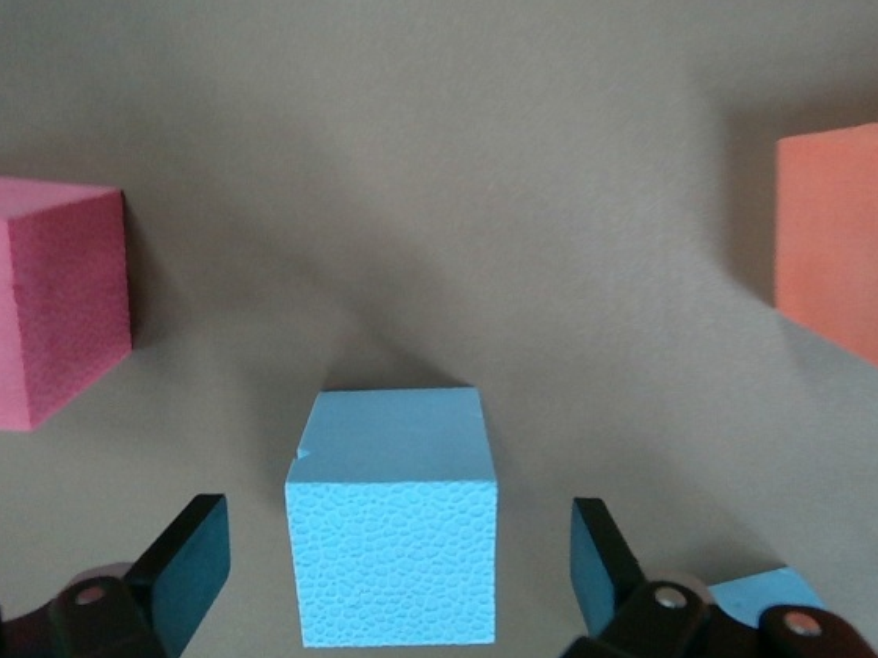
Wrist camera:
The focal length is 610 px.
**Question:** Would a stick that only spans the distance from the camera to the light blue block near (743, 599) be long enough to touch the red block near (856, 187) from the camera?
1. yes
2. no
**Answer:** 1.

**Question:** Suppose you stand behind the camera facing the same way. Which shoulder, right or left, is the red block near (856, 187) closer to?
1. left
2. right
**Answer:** 2.

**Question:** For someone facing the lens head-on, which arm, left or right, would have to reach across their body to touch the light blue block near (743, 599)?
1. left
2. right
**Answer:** 2.

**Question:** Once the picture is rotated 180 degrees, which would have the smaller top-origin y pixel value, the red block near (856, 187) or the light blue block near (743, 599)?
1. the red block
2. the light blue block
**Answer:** 2.

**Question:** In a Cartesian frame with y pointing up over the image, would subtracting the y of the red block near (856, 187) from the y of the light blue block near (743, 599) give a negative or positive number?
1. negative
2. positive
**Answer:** 1.

